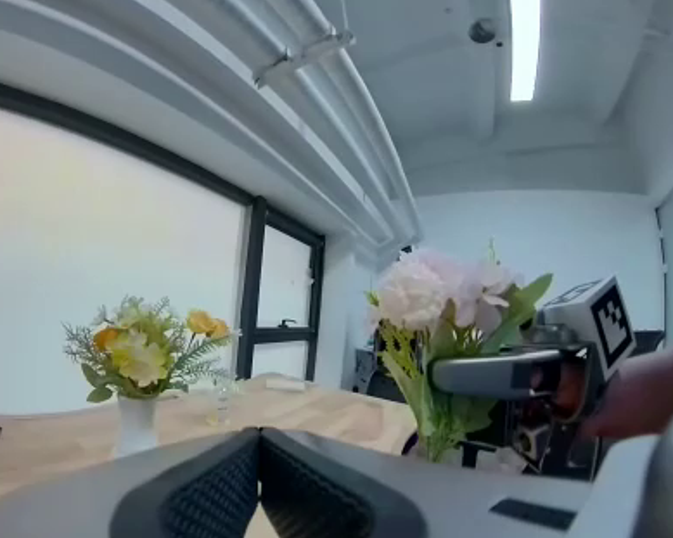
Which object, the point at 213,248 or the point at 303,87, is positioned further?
the point at 213,248

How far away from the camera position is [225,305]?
4.546 feet

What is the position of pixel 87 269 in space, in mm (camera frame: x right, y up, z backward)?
(-930, 26, -699)

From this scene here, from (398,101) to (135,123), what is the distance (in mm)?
2597

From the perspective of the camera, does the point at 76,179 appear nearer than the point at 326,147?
Yes

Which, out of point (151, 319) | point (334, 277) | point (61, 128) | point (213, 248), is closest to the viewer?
point (151, 319)

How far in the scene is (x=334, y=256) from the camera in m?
2.336

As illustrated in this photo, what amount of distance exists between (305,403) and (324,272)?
151.9 centimetres

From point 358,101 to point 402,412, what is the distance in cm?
128.6

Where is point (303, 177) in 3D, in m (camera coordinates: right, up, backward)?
(-0.187, 0.578, -1.616)

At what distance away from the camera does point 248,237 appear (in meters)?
1.523

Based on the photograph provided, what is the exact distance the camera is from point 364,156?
5.359 ft

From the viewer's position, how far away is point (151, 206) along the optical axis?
0.979 metres

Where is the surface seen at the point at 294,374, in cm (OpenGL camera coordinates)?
(-30.9, -86.1, -200.9)

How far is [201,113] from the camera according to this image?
885 mm

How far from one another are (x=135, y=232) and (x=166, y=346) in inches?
37.03

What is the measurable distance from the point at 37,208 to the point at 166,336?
0.906 m

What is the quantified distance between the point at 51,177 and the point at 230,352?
4.148 feet

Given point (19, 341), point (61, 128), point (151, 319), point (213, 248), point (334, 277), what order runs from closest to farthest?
point (151, 319), point (19, 341), point (61, 128), point (213, 248), point (334, 277)

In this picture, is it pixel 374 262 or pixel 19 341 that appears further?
pixel 374 262

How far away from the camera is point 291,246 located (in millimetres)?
2014

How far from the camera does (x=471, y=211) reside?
9.506ft

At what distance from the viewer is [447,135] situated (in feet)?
10.257
